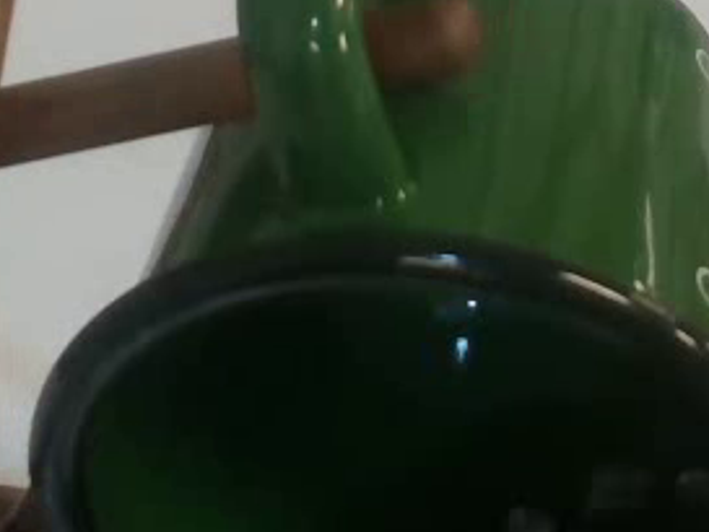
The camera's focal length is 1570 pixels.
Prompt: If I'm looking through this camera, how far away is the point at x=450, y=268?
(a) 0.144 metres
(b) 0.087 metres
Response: a

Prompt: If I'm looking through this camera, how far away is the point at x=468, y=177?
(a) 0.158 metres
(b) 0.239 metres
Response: a

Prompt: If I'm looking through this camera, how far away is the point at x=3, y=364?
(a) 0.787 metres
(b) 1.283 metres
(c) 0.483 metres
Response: c

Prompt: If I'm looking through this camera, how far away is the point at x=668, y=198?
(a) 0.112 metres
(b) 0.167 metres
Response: b

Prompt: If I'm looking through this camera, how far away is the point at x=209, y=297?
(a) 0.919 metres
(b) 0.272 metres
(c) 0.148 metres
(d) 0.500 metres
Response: c

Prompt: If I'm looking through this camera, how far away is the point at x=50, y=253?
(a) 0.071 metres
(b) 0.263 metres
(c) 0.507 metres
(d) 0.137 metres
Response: c

